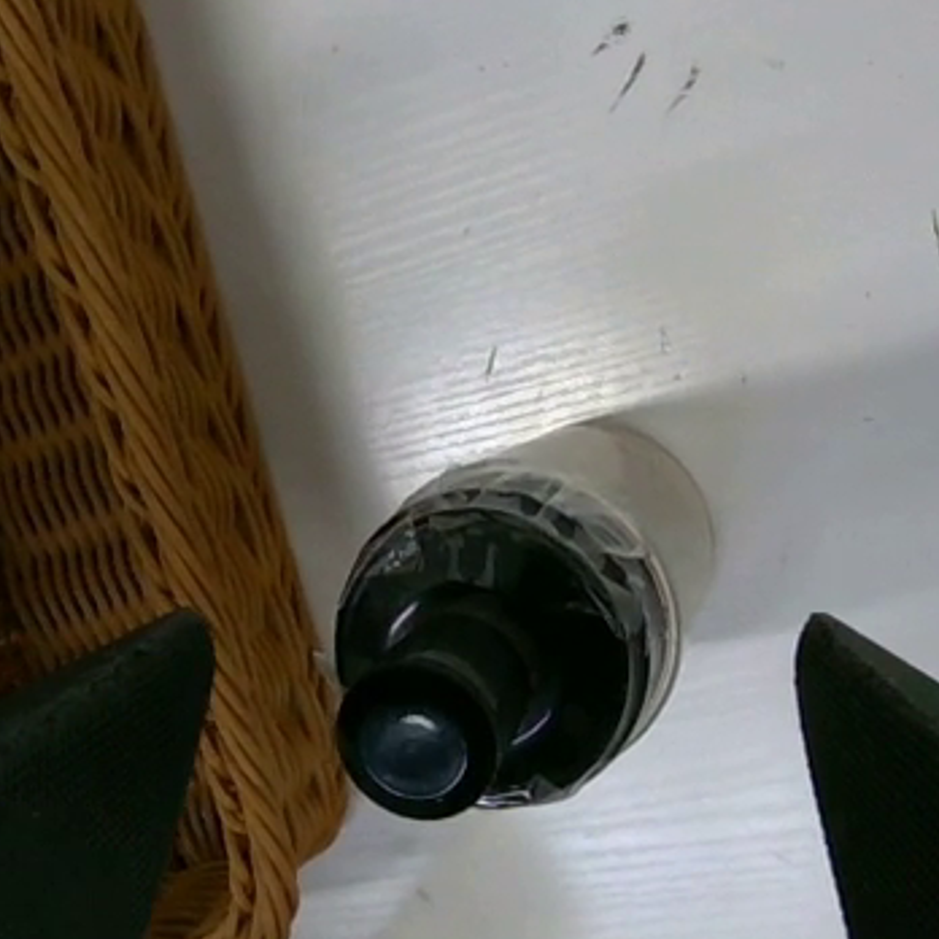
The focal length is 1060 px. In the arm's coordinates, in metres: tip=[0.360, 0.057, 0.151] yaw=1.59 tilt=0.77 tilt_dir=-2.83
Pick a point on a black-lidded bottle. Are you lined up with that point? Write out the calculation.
Black-lidded bottle: at (522, 600)
Going straight down, the gripper lands at: (553, 591)
Offset right in the picture ≈ -0.006 m
Offset up in the picture ≈ -0.002 m
Picture right, in the arm's axes = (cos(yaw), sin(yaw)) = (cos(1.59), sin(1.59)) = (-0.019, 1.000)
Picture up, in the arm's axes = (-sin(yaw), cos(yaw)) = (-1.000, -0.019)
Move = offset right * picture right + offset up * picture up = -0.006 * (-0.019, 1.000) + (-0.002) * (-1.000, -0.019) = (0.002, -0.006) m
Goal = tip + move = (0.360, 0.057) + (0.002, -0.006) = (0.362, 0.051) m
Distance to move = sqrt(0.002^2 + (-0.006)^2) = 0.006 m
Lined up (within 0.02 m)? 0.006 < 0.02, so yes
